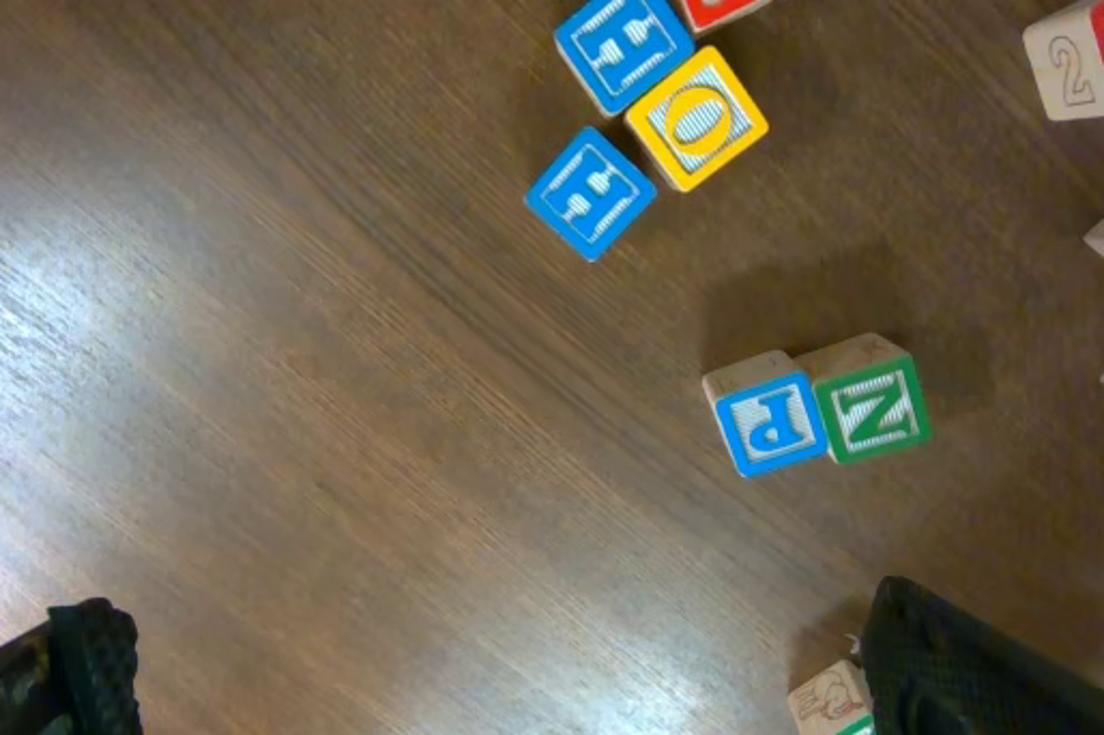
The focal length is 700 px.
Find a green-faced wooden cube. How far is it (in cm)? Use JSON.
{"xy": [860, 372], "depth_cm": 21.7}
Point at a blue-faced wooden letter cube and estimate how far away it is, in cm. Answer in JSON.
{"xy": [761, 396], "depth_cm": 22.5}
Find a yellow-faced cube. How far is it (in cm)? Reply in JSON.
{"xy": [694, 119], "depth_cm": 20.5}
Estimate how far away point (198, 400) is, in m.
0.295
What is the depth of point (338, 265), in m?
0.267
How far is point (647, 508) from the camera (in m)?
0.275
